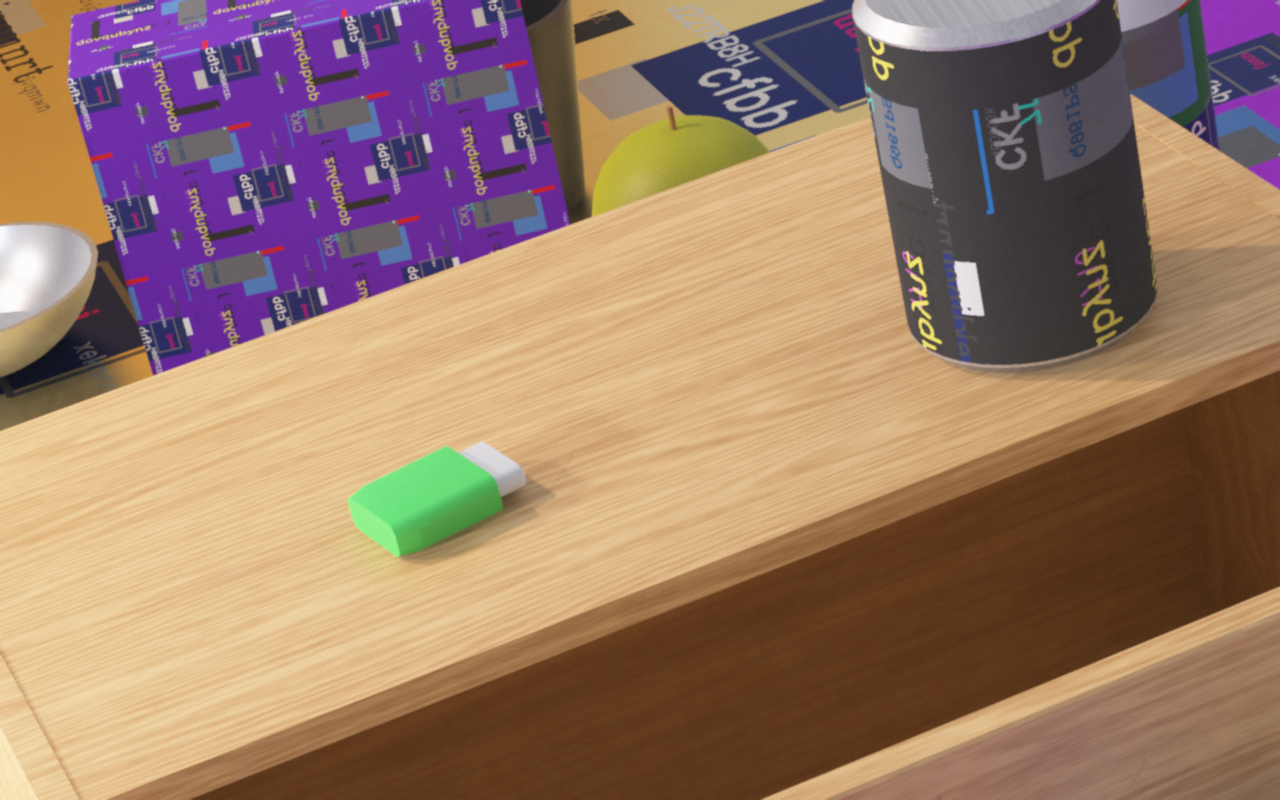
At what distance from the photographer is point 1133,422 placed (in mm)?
1064

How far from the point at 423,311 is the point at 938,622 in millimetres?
194

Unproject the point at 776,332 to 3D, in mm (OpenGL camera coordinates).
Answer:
(41, 20, -1134)

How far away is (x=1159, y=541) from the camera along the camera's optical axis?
4.053ft

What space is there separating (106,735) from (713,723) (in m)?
0.249

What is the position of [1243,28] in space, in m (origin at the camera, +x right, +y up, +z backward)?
(0.519, 0.320, -3.240)

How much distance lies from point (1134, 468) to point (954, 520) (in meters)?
0.065

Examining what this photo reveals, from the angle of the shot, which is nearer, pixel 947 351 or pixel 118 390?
pixel 947 351

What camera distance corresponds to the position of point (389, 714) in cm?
100.6

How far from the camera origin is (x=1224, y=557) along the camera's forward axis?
122.8 centimetres

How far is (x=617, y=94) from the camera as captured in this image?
1736mm

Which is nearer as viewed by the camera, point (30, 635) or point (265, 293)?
point (30, 635)

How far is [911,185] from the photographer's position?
3.496 ft

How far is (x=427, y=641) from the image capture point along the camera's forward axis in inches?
40.14

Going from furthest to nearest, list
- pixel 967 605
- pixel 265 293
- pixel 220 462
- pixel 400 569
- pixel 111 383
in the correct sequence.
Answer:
pixel 111 383 → pixel 265 293 → pixel 967 605 → pixel 220 462 → pixel 400 569

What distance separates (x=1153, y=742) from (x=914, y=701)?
25.2 centimetres

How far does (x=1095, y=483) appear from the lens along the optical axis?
1.216 meters
